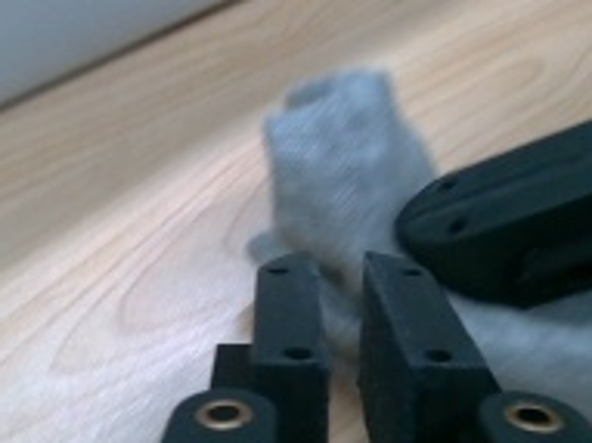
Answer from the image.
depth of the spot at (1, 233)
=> 6in
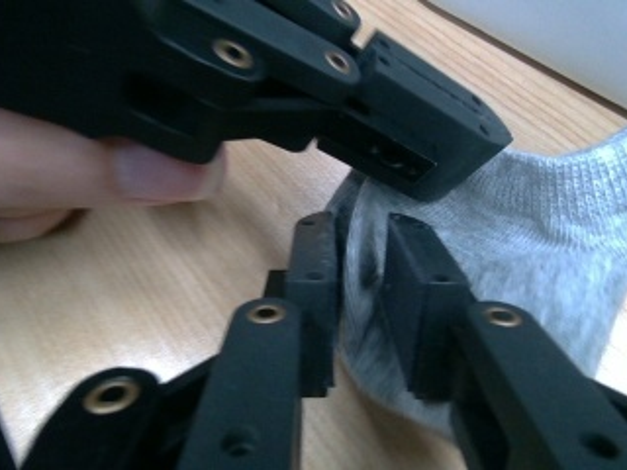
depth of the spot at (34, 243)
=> 5in
